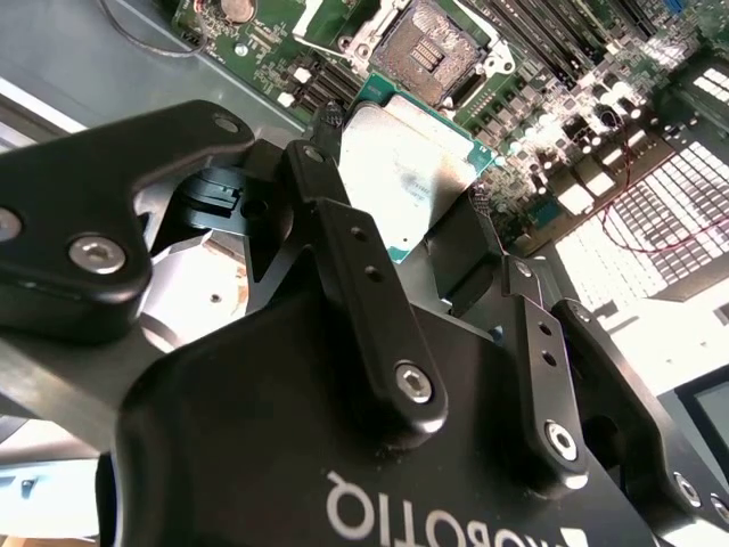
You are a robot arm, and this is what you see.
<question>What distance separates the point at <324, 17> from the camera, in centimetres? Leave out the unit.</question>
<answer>28.1</answer>
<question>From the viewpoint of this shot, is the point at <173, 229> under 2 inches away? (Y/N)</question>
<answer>N</answer>
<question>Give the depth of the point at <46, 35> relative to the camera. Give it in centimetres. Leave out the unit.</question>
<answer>24.7</answer>
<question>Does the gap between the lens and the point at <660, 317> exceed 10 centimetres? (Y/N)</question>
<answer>Y</answer>
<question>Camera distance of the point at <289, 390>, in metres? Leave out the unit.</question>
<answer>0.069</answer>
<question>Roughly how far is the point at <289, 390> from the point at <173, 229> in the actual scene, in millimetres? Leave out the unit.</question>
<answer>66</answer>
